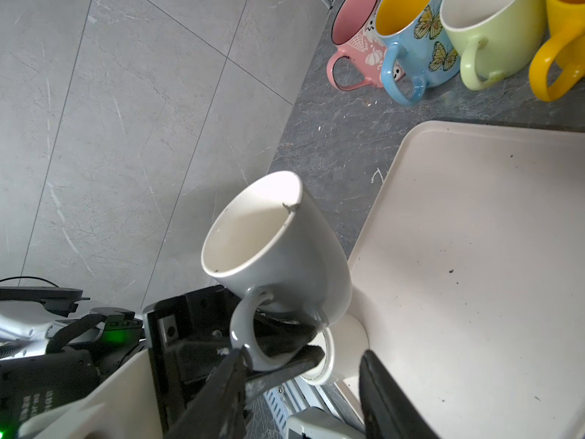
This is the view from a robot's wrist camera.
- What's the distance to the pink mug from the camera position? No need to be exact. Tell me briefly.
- I'd estimate 351 mm.
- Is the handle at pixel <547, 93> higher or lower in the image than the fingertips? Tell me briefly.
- In the image, the handle at pixel <547, 93> appears higher than the fingertips.
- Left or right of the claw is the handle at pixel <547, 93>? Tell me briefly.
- That's right.
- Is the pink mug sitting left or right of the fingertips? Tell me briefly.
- Right, that's it.
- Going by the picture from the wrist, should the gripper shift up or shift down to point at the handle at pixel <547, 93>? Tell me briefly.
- Up, as the camera sees it.
